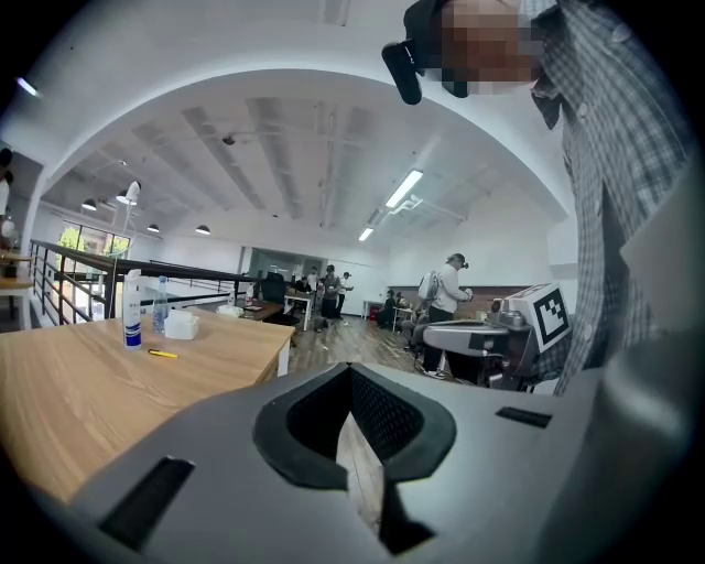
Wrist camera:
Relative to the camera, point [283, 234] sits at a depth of 18.7 ft.
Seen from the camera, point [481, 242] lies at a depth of 8.0 ft.
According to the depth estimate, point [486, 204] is 7.8 ft from the camera.
